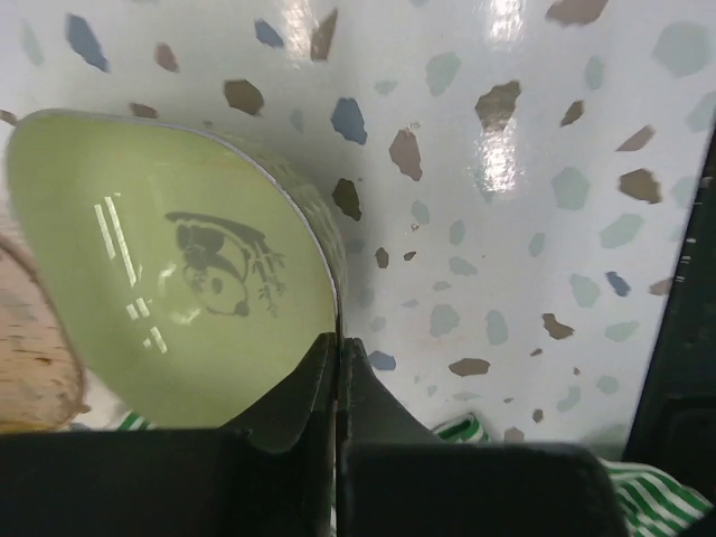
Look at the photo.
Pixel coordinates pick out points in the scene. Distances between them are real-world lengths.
The spot at pixel x=661, y=386 lies at a distance from the spot at pixel x=273, y=373 of about 200 mm.
By my estimate, the spot at pixel x=289, y=60 is 161 mm from the camera.
Seen from the camera, the spot at pixel x=314, y=18 lies at a depth of 154 mm.
Relative to the camera, the spot at pixel x=567, y=416 sits at a depth of 240 mm.
The z-distance from the camera to the spot at pixel x=171, y=231 is 195 mm.
The estimated depth of the spot at pixel x=273, y=373 from the camera is 210 mm.
